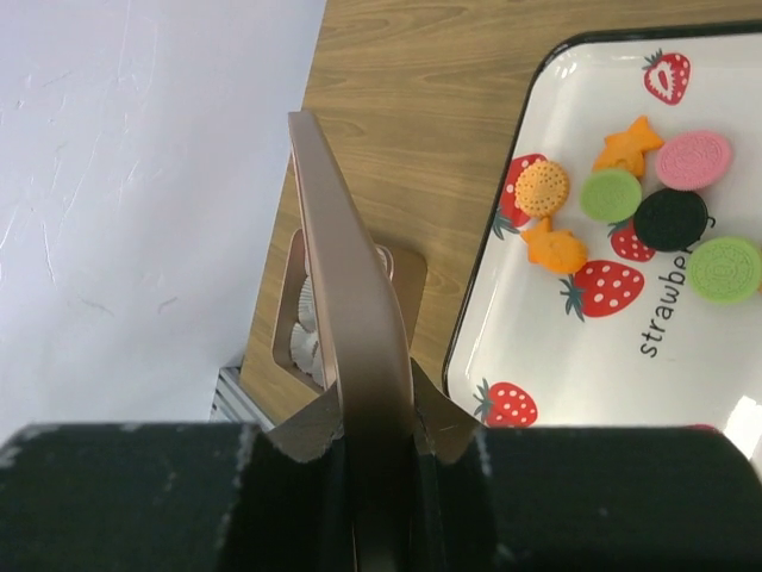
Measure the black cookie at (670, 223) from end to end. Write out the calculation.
Actual size ≈ 4.3 cm
Edge pixels: (670, 188), (670, 250)
Size in the image = 250 − 188 = 62 px
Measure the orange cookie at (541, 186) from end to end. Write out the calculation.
Actual size ≈ 4.8 cm
Edge pixels: (541, 161), (541, 217)
Size in the image = 217 − 161 = 56 px
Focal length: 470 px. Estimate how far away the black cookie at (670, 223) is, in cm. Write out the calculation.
Distance from the camera = focal length × actual size / size in the image = 470 × 4.3 / 62 = 32.6 cm
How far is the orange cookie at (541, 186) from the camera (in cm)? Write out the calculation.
Distance from the camera = focal length × actual size / size in the image = 470 × 4.8 / 56 = 40.3 cm
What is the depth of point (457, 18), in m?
0.492
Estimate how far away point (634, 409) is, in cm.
34.5
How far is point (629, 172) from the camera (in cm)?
33.5
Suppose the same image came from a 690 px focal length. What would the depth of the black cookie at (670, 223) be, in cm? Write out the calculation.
Distance from the camera = focal length × actual size / size in the image = 690 × 4.3 / 62 = 47.9 cm
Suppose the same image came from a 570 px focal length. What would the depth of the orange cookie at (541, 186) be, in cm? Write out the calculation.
Distance from the camera = focal length × actual size / size in the image = 570 × 4.8 / 56 = 48.9 cm
